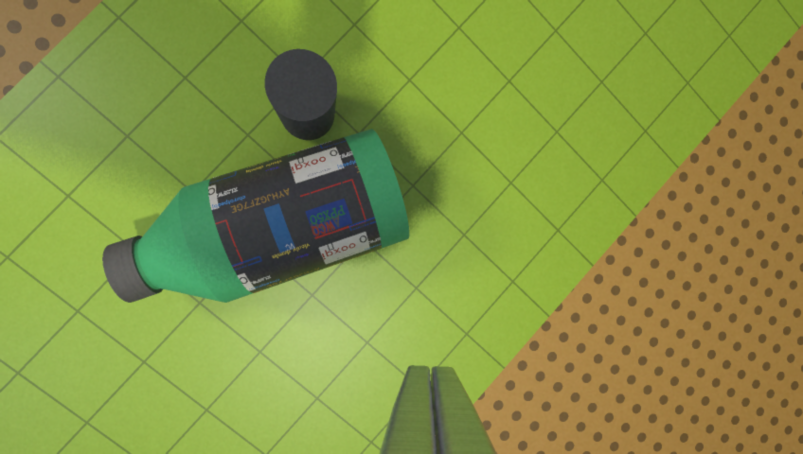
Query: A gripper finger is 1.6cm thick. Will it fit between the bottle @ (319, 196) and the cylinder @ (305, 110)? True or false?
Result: False.
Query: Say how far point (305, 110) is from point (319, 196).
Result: 3.8cm.
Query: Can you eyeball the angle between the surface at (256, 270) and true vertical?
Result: 54°.
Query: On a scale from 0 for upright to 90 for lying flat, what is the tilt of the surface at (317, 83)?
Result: 90°.
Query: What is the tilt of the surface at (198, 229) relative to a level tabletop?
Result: 16°.
